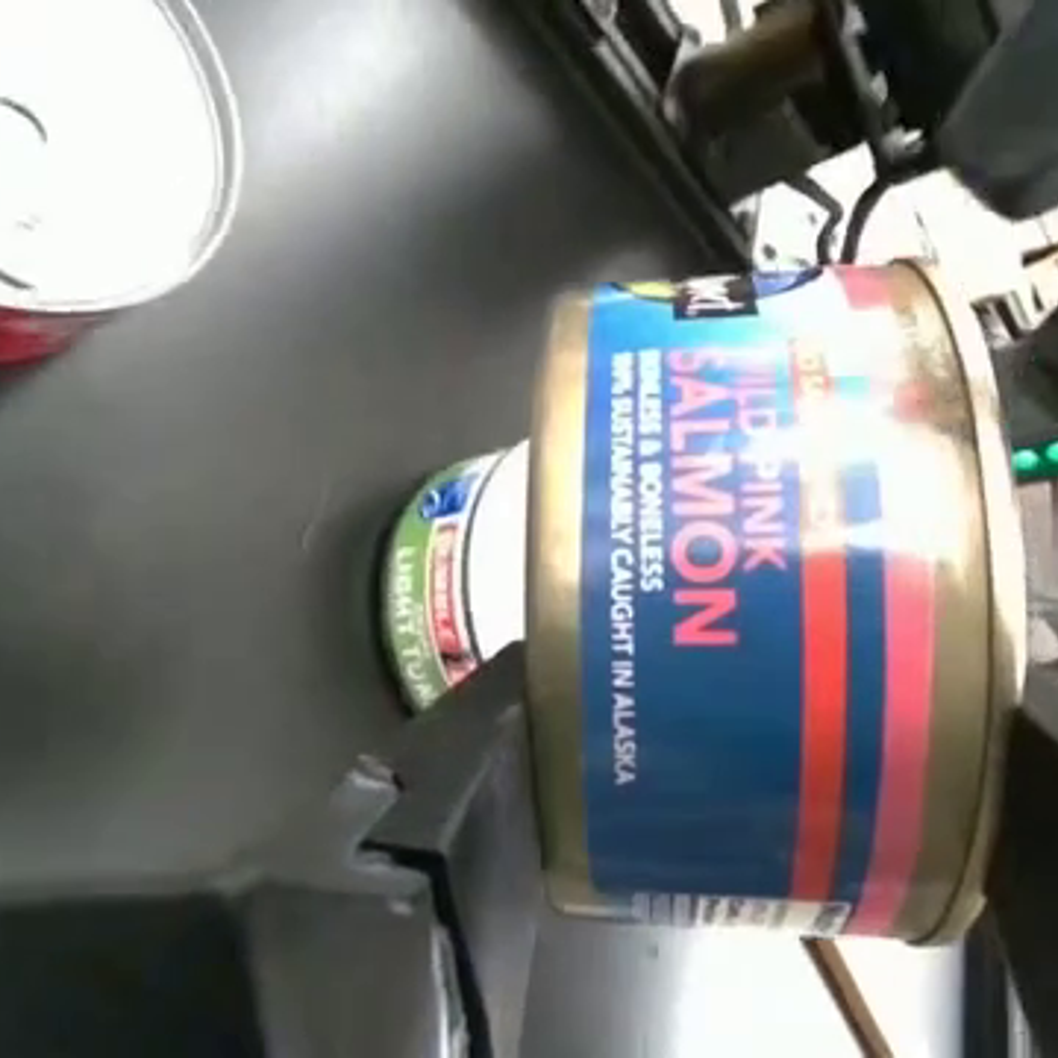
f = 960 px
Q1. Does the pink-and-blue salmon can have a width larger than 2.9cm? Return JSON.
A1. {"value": true}

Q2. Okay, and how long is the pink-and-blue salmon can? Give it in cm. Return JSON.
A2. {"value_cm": 6.8}

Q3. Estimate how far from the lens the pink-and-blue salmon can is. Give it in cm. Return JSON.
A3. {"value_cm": 8.6}

